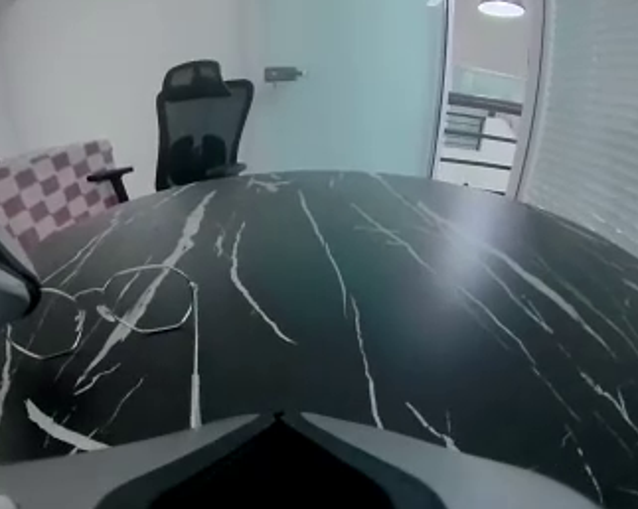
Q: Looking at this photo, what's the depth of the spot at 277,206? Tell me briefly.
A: Close to 0.403 m.
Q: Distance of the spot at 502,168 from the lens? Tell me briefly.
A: Roughly 1.821 m from the viewpoint.
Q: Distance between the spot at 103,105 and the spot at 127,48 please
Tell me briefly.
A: ~0.400 m
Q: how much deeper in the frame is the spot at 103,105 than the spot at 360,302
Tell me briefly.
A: Roughly 1.311 m.
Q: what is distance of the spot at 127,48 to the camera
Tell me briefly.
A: About 1.375 m from the camera.
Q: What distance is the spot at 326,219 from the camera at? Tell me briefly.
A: Roughly 0.359 m.
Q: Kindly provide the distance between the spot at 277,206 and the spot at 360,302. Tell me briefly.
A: roughly 0.230 m
